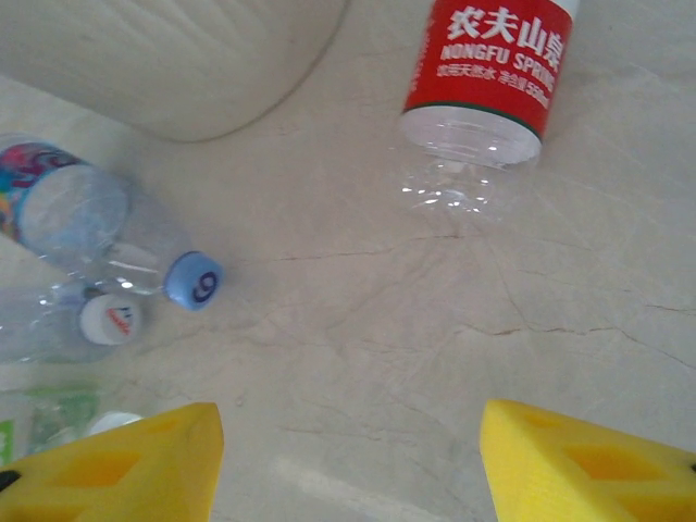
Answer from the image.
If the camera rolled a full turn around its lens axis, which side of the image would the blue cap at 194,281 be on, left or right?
left
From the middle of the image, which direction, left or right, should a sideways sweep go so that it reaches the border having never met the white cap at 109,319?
right
